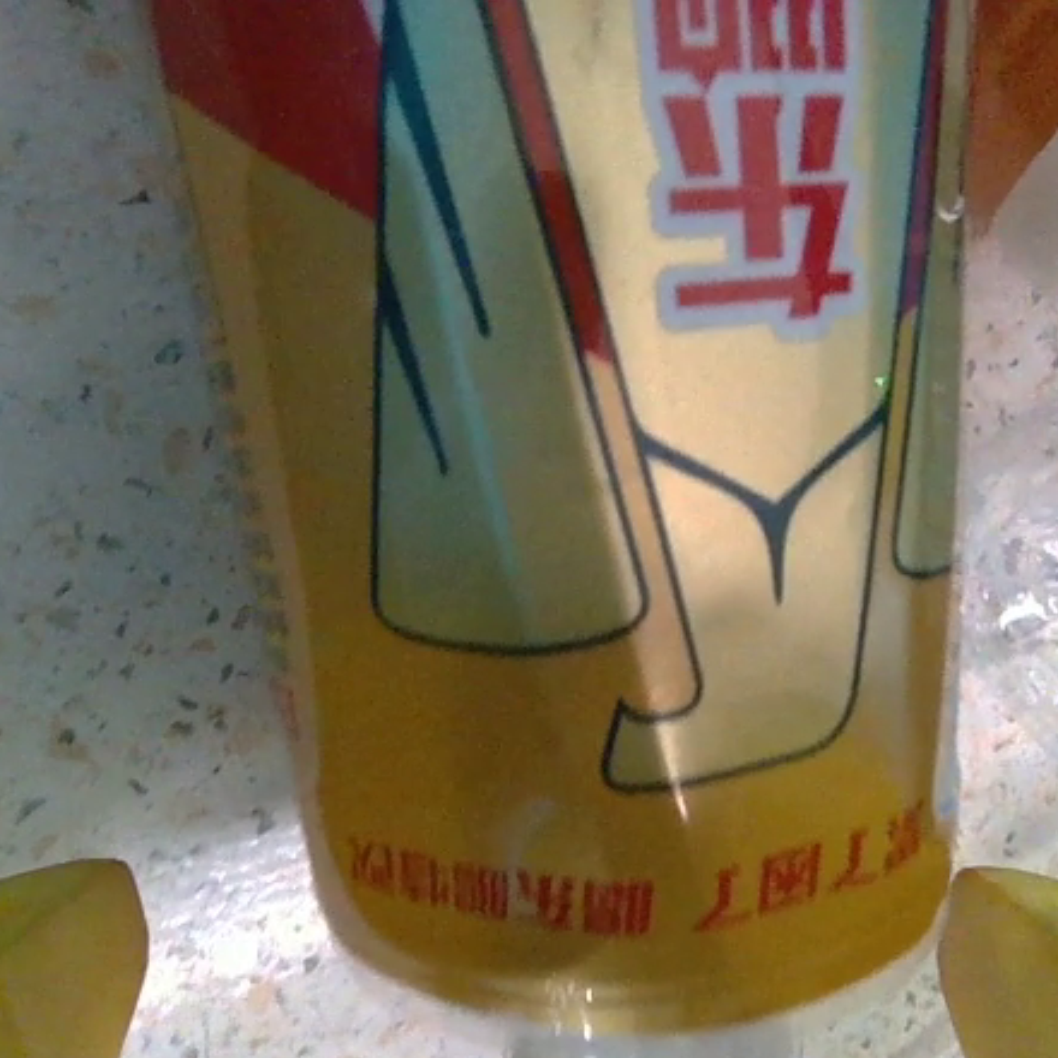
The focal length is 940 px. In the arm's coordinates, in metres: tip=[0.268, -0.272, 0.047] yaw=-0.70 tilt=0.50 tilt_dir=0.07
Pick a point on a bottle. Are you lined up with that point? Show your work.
Bottle: pixel (592, 400)
Going straight down, the gripper lands at: (539, 917)
Offset right in the picture: about -0.008 m, ignoring height (the point only appears right of the landing spot because of the viewpoint)
Offset up in the picture: about 0.050 m
Picture right, in the arm's axes = (cos(yaw), sin(yaw)) = (cos(-0.70), sin(-0.70)) = (0.765, -0.644)
Picture up, in the arm's axes = (-sin(yaw), cos(yaw)) = (0.644, 0.765)
Move = offset right * picture right + offset up * picture up = -0.008 * (0.765, -0.644) + 0.050 * (0.644, 0.765) = (0.026, 0.043) m
New position = tip + move = (0.268, -0.272) + (0.026, 0.043) = (0.294, -0.229) m
Distance to move = sqrt(0.026^2 + 0.043^2) = 0.050 m
Lined up (within 0.02 m)? 0.050 >= 0.02, so no
